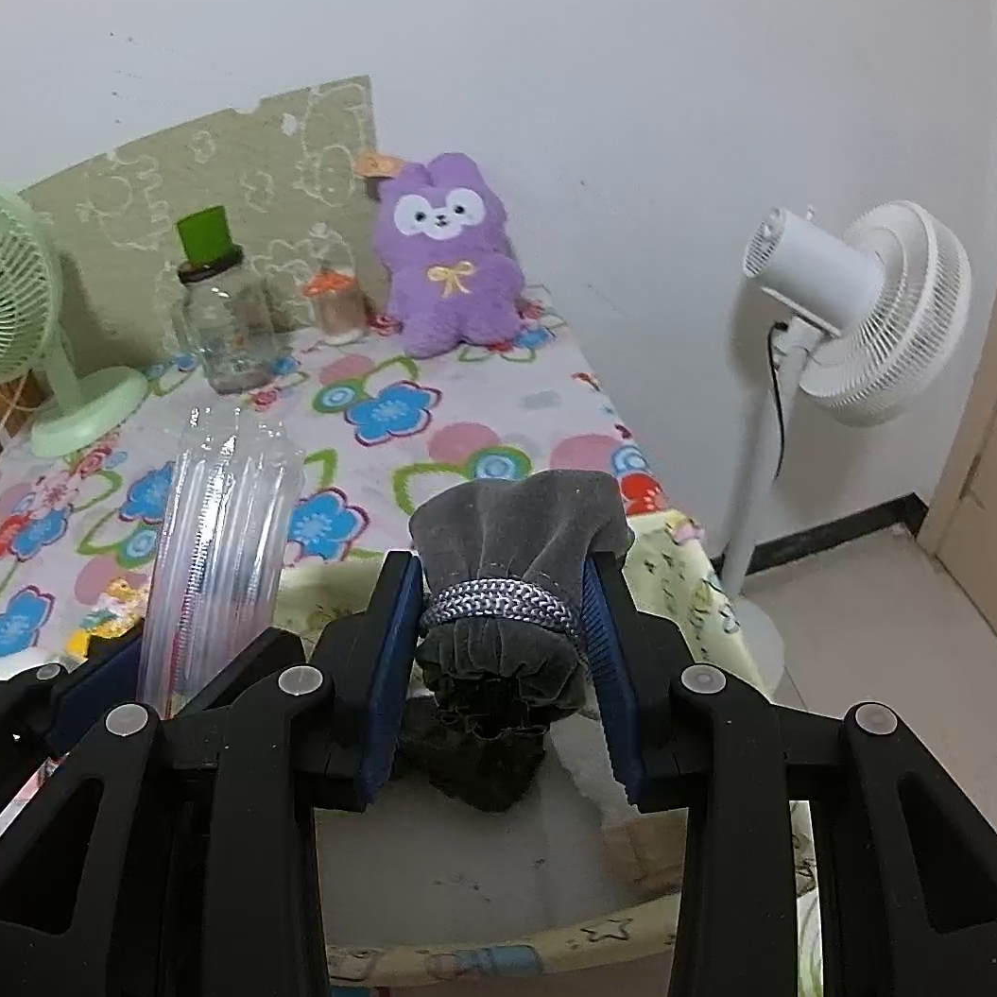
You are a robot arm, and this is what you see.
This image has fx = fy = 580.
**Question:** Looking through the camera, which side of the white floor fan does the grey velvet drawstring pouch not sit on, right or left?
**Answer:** right

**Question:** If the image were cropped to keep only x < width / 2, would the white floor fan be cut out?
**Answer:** yes

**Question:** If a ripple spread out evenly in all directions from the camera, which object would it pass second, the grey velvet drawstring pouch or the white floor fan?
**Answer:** the white floor fan

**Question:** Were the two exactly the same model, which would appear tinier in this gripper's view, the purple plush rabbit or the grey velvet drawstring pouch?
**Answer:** the purple plush rabbit

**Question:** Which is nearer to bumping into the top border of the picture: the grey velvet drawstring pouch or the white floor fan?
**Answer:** the white floor fan

